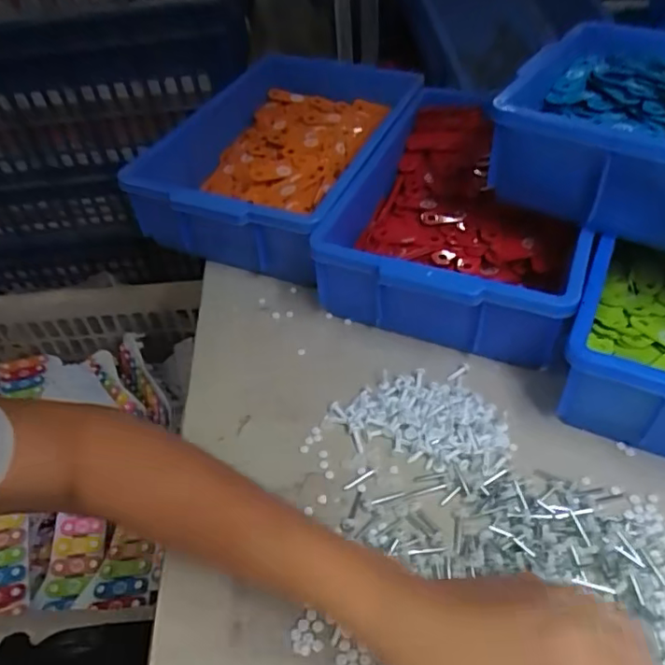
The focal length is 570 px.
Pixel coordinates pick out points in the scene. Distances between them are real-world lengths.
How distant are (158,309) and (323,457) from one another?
0.710 metres

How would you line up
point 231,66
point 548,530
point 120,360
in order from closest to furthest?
point 548,530 < point 231,66 < point 120,360

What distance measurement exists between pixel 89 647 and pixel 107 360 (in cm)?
75.9

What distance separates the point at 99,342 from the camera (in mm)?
1137

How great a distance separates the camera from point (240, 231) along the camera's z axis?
0.581m

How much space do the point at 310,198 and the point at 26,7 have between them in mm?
588

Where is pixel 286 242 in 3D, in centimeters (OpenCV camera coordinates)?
(-4.7, -9.1, 57.8)

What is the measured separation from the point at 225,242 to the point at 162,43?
48.3 centimetres

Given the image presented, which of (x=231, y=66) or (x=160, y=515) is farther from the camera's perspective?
(x=231, y=66)

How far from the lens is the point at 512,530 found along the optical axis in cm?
42.2

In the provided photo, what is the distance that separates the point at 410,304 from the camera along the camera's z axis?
51.5 centimetres

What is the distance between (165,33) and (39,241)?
54.3 cm

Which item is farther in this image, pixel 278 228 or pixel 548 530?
pixel 278 228

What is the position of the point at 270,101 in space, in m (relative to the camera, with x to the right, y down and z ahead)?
(-0.088, -0.327, 0.805)

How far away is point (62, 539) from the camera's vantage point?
2.813ft

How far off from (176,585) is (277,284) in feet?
1.071

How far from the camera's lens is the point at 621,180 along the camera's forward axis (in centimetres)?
47.2

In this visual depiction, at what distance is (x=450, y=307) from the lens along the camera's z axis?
50.0cm

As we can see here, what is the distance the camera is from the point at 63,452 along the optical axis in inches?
14.98

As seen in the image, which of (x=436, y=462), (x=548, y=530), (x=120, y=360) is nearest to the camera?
(x=548, y=530)

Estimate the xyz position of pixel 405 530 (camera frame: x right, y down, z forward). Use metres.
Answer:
(0.055, 0.149, 0.430)

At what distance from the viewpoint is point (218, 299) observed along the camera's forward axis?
2.017ft

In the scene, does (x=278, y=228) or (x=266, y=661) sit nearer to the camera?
(x=266, y=661)
